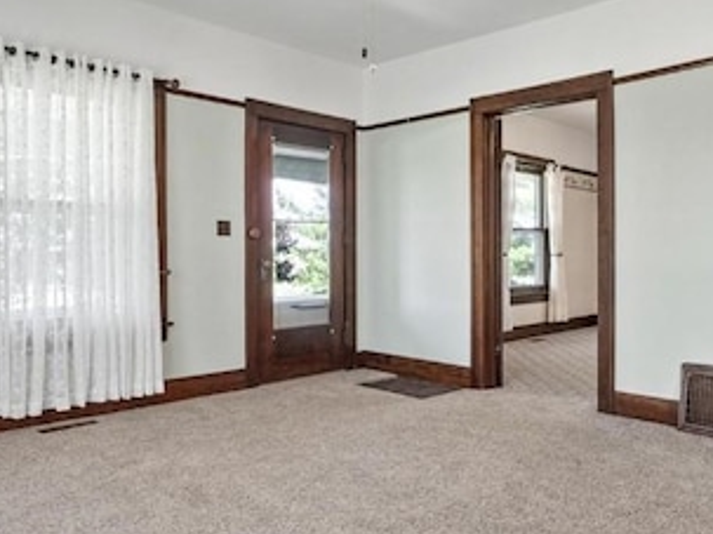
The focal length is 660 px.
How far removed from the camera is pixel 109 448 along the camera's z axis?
3.52m

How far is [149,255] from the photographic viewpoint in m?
4.32

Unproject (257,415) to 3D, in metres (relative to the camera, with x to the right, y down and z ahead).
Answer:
(-0.60, 0.92, 4.14)

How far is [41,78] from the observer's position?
12.8ft

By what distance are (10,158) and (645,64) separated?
3.75 m

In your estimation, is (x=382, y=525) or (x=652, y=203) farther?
(x=652, y=203)

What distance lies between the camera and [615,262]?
403 cm

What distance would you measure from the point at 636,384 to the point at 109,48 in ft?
12.8

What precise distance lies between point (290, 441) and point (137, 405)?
1342mm

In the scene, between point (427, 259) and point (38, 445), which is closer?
point (38, 445)

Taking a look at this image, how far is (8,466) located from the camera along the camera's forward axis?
10.7ft

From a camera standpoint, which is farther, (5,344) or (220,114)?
(220,114)

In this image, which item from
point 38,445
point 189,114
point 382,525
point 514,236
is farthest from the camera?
point 514,236

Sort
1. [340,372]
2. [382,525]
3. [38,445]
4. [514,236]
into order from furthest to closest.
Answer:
[514,236] > [340,372] > [38,445] > [382,525]

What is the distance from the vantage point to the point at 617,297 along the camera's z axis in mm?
4014

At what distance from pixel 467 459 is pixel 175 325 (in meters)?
2.32

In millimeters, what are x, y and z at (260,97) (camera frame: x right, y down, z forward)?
(-716, -1290, 5027)

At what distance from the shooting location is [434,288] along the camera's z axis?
5157mm

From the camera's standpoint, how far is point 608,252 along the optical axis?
160 inches

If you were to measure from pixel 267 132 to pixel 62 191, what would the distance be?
1.63 metres

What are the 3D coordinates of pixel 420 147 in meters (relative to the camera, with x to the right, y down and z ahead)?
(0.53, -0.97, 5.26)

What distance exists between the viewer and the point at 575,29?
4.25 metres

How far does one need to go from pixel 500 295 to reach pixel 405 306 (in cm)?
87
